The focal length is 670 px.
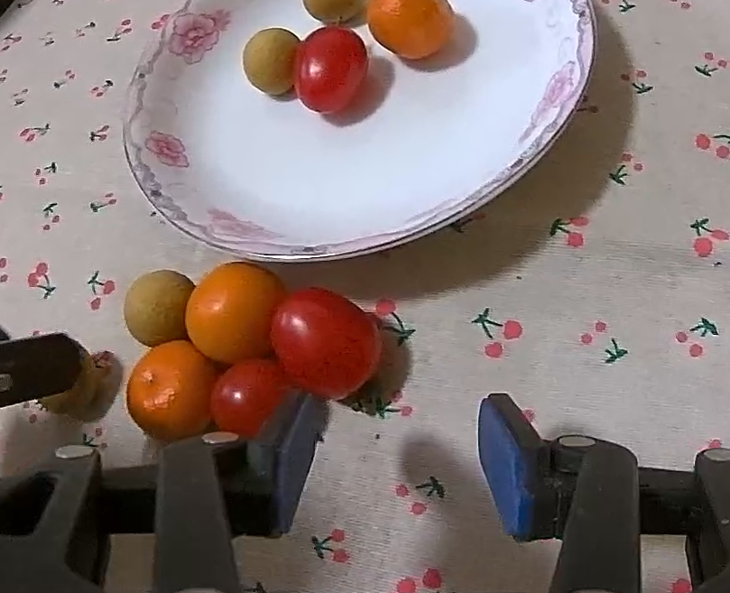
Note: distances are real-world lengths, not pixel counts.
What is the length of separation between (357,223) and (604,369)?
98mm

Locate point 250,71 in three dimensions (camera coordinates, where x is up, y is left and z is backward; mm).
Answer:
(94, 49, -270)

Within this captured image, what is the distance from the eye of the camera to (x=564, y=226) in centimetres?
22.4

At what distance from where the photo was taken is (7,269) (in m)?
0.291

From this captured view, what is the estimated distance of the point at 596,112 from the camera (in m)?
0.239

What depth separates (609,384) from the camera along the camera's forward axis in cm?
20.0

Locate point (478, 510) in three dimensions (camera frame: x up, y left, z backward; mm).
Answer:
(-66, -34, -197)

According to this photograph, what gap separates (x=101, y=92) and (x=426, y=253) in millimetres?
207

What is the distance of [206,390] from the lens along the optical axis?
21.8cm

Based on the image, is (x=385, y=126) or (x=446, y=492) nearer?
(x=446, y=492)

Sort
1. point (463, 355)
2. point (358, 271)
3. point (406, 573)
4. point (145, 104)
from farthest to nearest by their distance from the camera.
1. point (145, 104)
2. point (358, 271)
3. point (463, 355)
4. point (406, 573)

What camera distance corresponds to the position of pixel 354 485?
21.1 cm

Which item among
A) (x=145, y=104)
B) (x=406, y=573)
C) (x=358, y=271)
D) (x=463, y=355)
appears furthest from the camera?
(x=145, y=104)

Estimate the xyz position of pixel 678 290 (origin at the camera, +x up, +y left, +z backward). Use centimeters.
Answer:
(0.1, -10.2, -20.4)

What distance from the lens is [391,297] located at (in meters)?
0.234

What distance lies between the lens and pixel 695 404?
0.189 m

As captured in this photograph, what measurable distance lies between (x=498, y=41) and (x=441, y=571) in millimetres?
201

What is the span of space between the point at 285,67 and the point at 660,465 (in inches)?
8.15

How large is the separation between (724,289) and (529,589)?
0.114 m

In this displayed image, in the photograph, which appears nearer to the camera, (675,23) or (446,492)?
(446,492)

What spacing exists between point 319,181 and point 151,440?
11.7 cm

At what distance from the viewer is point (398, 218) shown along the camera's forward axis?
231mm

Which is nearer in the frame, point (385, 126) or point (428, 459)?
point (428, 459)
